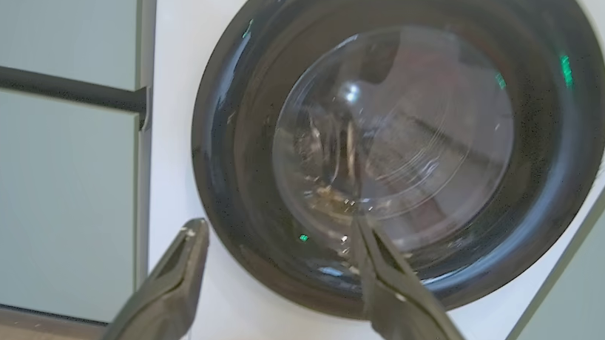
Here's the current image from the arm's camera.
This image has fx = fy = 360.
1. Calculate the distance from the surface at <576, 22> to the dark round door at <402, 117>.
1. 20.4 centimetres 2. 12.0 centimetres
1.
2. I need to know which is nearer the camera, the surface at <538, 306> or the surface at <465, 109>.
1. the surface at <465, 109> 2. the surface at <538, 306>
1.
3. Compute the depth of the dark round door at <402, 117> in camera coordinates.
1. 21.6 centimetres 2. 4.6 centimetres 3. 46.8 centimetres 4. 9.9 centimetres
3.
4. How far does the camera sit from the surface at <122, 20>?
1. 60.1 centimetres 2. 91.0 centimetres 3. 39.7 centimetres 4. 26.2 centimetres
3.
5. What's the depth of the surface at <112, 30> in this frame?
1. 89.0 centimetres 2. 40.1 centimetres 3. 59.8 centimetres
2.
